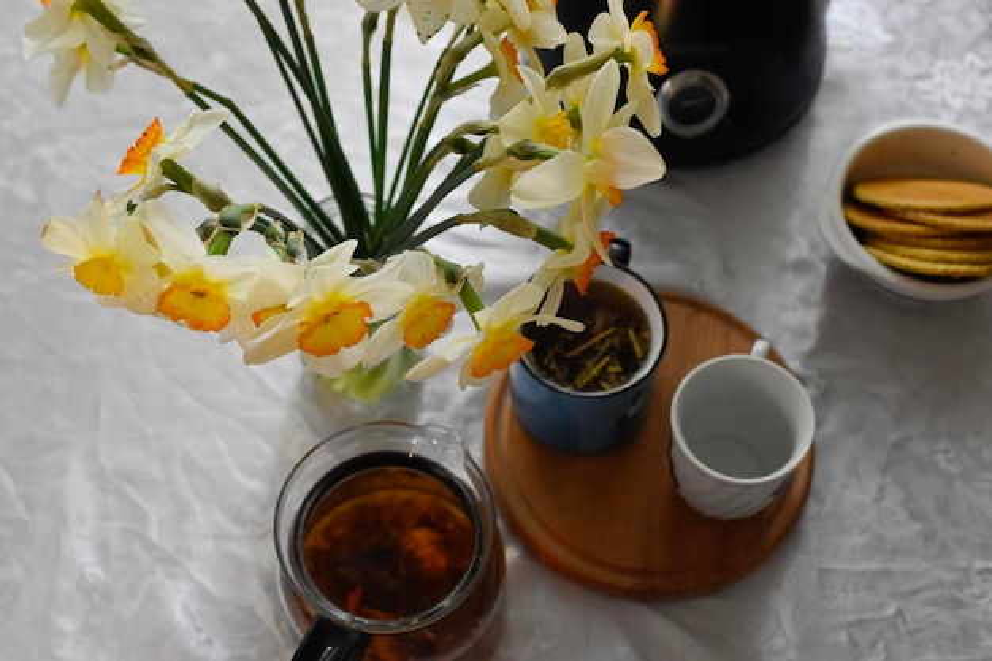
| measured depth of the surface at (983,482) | 0.928 metres. |
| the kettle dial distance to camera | 0.964 metres. |
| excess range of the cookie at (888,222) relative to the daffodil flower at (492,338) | 0.246 metres. |
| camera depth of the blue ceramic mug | 0.868 metres. |
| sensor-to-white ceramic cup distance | 0.917 metres. |
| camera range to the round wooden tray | 0.915 metres. |
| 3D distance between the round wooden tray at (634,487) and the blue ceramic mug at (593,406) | 0.073 metres. |
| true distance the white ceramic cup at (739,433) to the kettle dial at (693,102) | 0.203 metres. |
